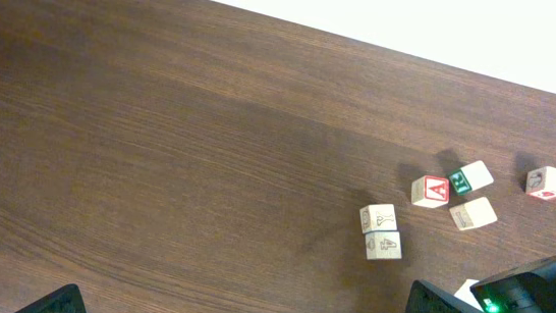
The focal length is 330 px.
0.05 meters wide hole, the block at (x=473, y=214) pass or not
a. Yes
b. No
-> a
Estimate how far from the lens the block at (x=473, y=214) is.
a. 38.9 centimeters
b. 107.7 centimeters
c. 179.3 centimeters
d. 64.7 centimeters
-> a
